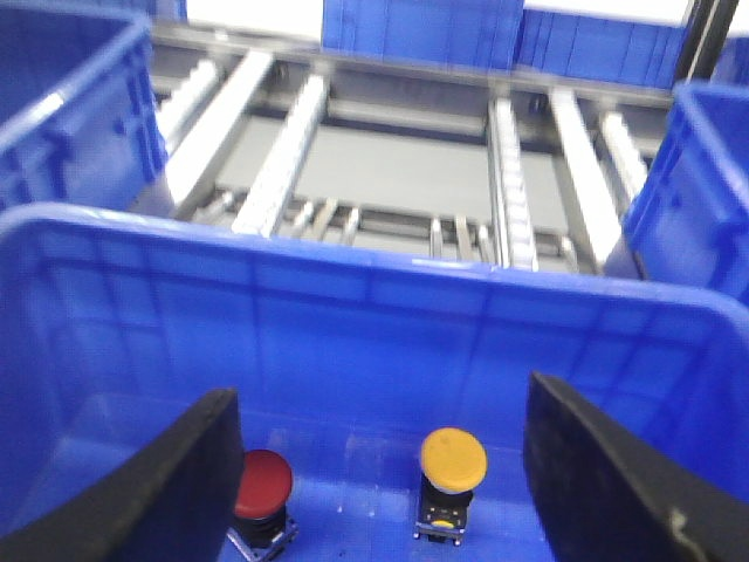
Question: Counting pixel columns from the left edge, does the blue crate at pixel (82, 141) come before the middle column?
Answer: yes

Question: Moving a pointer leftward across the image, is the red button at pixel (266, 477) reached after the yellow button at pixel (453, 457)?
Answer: yes

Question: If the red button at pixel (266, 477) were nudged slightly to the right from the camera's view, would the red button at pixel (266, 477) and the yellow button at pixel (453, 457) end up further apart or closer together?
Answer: closer together

